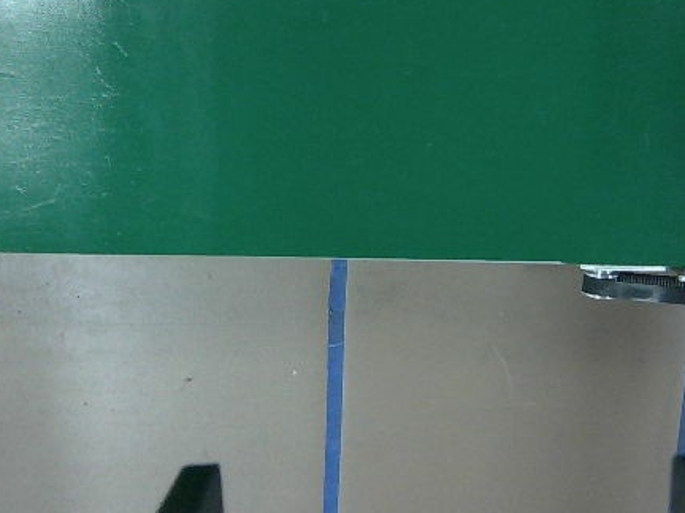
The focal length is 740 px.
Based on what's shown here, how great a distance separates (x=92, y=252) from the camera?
393 mm

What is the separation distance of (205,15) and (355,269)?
182 millimetres

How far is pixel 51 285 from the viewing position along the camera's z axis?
472 mm

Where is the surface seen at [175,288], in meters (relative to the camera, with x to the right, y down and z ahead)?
(-0.105, 0.020, 0.472)

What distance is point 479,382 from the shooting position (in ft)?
1.597

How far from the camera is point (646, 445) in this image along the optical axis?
497 mm

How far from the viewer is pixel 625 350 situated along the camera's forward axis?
18.96 inches

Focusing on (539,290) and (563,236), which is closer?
(563,236)

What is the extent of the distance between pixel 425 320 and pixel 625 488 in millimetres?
185

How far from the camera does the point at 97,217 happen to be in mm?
390

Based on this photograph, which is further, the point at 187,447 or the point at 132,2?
the point at 187,447

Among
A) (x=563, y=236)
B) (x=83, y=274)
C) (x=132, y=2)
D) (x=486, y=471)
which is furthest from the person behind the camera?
(x=486, y=471)

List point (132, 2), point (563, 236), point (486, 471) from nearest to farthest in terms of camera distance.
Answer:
point (132, 2), point (563, 236), point (486, 471)

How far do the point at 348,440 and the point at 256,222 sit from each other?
7.17 inches

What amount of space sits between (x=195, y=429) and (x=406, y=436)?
0.138 metres

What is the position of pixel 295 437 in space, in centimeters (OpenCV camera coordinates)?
(-3.0, 11.9, 49.6)

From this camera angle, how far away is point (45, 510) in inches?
19.99

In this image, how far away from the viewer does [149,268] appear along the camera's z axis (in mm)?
469

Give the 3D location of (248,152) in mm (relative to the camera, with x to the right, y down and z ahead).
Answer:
(-49, -54, 382)

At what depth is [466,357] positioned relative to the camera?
1.583ft

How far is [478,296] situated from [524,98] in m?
0.147

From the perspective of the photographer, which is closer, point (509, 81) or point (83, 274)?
point (509, 81)

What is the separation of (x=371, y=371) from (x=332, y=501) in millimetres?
95
